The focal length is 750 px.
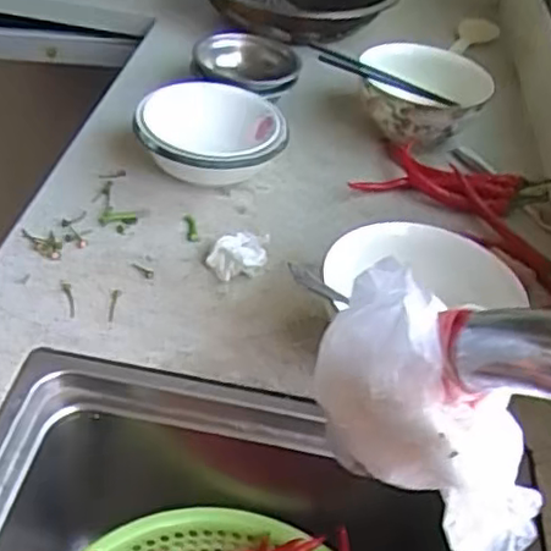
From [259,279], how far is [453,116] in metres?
0.33

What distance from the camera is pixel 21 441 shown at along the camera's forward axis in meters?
0.59

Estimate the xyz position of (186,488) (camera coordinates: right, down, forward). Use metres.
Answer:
(-0.086, 0.203, 0.720)

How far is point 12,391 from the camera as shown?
1.989ft

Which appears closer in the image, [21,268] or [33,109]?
[21,268]

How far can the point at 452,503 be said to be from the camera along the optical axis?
9.06 inches

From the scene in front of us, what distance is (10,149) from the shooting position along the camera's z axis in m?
1.50

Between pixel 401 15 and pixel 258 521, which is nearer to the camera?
pixel 258 521

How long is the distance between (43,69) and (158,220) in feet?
2.20

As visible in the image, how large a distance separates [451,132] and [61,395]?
586 millimetres

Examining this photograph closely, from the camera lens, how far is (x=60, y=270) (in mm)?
729

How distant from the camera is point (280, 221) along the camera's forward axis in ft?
2.76

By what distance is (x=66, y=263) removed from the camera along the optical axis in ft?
2.42

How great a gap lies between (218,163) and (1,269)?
24.7 centimetres

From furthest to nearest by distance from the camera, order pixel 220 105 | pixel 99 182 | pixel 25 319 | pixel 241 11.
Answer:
pixel 241 11 > pixel 220 105 > pixel 99 182 > pixel 25 319

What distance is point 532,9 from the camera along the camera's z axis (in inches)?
46.28

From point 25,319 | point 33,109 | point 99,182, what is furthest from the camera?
point 33,109

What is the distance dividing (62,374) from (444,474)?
0.48 m

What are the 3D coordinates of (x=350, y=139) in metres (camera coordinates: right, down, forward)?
(0.095, -0.174, 0.964)

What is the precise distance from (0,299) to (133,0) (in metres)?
0.78

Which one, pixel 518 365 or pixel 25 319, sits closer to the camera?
pixel 518 365

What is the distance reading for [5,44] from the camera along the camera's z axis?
4.304 feet

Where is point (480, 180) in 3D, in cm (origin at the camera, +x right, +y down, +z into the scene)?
(24.2, -11.3, 89.7)
